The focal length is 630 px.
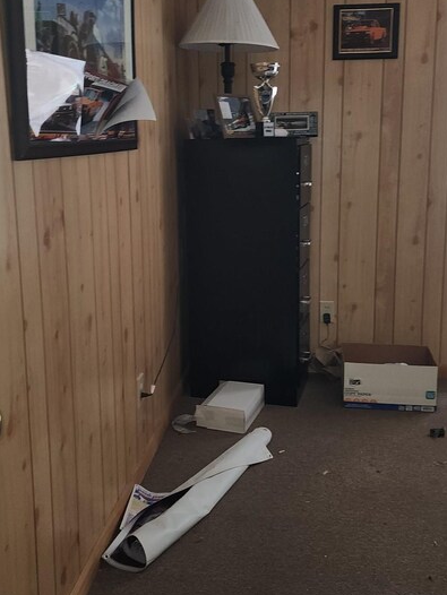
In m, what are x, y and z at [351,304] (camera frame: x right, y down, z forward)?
(0.70, 0.04, 3.43)

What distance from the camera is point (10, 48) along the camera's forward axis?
1302 mm

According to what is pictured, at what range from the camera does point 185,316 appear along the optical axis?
3300 mm

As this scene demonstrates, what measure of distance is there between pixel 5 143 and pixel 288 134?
6.14ft

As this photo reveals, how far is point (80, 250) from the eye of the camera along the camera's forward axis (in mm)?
1808

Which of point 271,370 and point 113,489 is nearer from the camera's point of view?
point 113,489

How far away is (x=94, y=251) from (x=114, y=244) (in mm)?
209

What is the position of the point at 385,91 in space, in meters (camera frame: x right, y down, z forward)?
(0.84, -1.07, 3.13)

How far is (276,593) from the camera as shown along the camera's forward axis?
6.32 feet

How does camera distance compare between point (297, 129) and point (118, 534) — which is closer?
point (118, 534)

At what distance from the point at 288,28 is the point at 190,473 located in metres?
2.19

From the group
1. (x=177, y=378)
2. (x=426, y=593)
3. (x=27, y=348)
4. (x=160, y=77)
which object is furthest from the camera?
(x=177, y=378)

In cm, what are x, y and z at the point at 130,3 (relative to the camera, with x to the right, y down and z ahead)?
(-32, -100, 206)

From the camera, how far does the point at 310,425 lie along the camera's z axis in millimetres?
2922

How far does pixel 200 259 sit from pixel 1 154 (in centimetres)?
178

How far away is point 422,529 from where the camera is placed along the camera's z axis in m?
2.18

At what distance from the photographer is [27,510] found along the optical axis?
155 cm

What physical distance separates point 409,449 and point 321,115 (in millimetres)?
1685

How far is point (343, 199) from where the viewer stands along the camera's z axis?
3.30 metres

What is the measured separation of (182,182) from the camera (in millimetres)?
3118

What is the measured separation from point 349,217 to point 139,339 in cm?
143

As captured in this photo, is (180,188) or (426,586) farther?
(180,188)

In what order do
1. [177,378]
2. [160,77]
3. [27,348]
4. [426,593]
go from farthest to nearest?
[177,378], [160,77], [426,593], [27,348]
